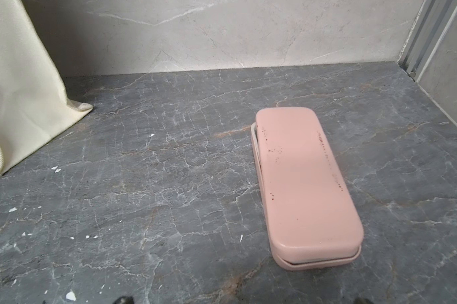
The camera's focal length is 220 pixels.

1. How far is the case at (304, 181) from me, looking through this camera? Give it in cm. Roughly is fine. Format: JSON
{"answer_cm": 19}
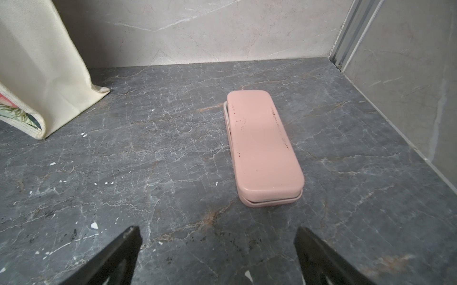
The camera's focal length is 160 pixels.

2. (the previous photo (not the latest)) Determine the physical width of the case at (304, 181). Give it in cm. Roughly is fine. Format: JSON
{"answer_cm": 7}
